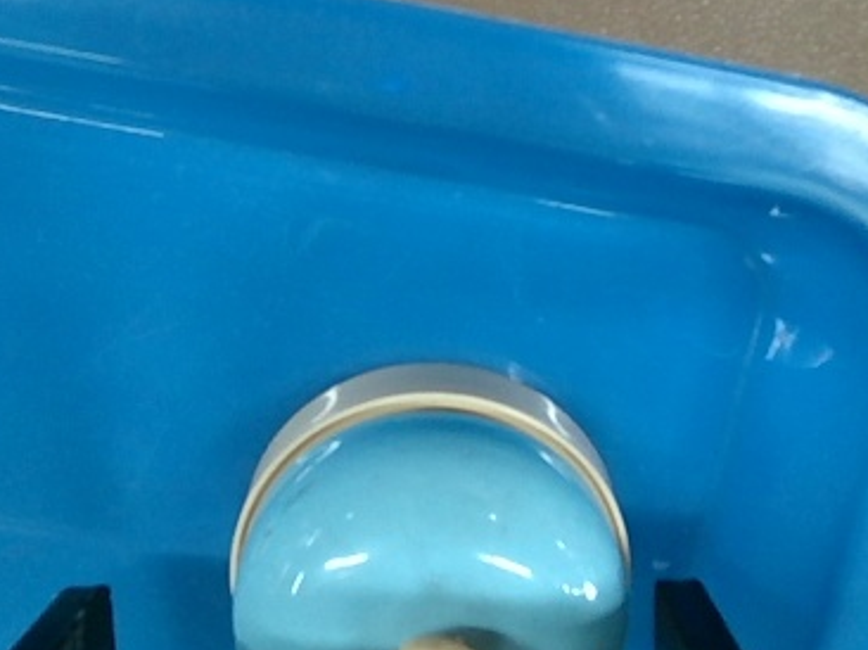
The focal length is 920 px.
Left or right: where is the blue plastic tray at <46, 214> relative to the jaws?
left

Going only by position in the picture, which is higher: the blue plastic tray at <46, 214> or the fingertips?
the blue plastic tray at <46, 214>

